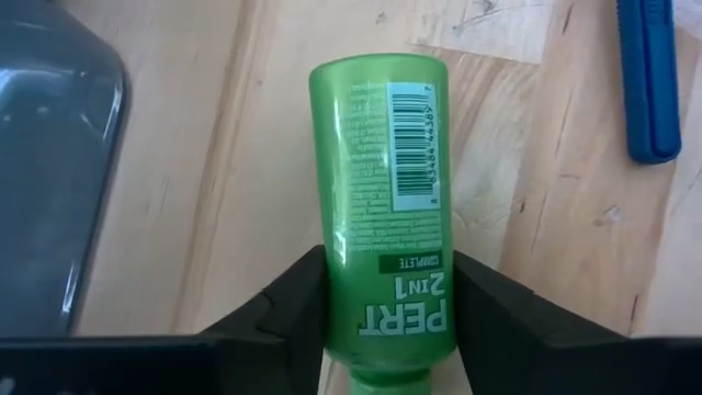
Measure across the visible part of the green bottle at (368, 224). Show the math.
Real size ~ 3.2 cm
Opposite edges: (323, 226), (450, 222)
Size in the image = sqrt((450 - 323)**2 + (226 - 222)**2) = 127 px
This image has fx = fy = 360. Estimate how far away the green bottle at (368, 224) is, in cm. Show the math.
Depth = focal length * real size / size in the image = 360 * 3.2 / 127 = 9.1 cm
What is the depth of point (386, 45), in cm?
11.2
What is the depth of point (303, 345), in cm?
7.1
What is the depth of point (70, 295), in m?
0.123
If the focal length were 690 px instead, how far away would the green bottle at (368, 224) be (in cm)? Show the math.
Depth = focal length * real size / size in the image = 690 * 3.2 / 127 = 17.4 cm
